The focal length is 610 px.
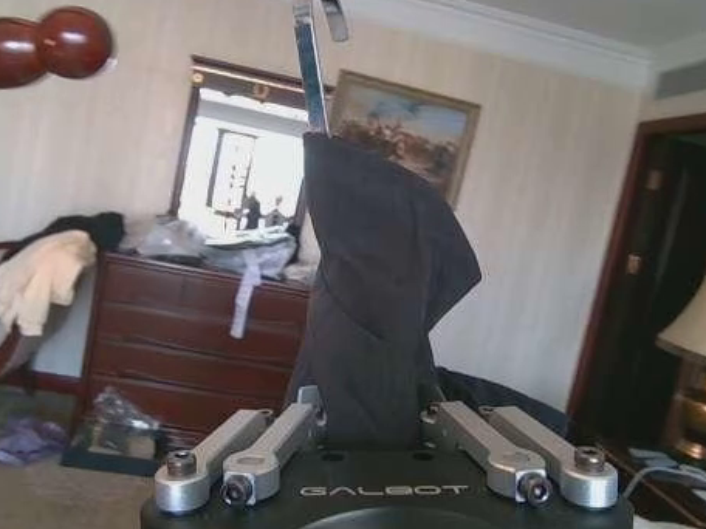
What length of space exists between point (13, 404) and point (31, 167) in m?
1.22

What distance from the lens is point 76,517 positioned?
221.6 cm

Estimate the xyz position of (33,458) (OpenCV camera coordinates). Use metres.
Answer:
(-1.344, 0.818, 2.512)

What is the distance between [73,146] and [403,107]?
1778mm

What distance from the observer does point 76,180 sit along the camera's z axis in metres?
3.16

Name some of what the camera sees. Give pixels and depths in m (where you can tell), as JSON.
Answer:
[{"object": "gripped black fabric", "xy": [376, 282]}, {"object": "wooden stand", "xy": [6, 48], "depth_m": 0.251}, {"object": "hook", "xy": [307, 42]}]

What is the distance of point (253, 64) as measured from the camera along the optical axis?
10.600ft

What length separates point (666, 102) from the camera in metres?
3.37

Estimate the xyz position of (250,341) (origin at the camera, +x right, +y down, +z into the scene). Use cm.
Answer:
(-49.5, 36.8, 292.5)

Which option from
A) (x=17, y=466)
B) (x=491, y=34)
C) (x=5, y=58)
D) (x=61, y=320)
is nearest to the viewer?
(x=5, y=58)

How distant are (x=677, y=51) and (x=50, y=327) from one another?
3.50 metres

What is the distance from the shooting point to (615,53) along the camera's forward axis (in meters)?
3.54

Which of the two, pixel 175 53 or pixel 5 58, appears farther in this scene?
pixel 175 53

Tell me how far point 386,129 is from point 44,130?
5.951 feet

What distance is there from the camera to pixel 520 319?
3.68 metres

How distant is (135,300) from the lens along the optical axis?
281.8 centimetres

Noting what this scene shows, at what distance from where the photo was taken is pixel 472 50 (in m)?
3.41

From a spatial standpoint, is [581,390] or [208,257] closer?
[208,257]
